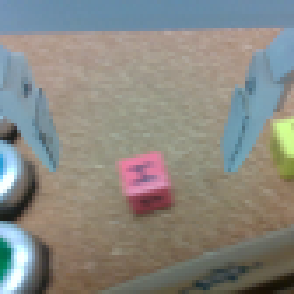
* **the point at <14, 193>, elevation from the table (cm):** 3
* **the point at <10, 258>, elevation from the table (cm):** 4
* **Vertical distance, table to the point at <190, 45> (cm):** 0
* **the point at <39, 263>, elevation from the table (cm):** 2
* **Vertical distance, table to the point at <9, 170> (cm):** 4
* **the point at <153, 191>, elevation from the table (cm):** 3
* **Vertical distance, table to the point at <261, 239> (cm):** 0
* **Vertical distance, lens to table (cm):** 30
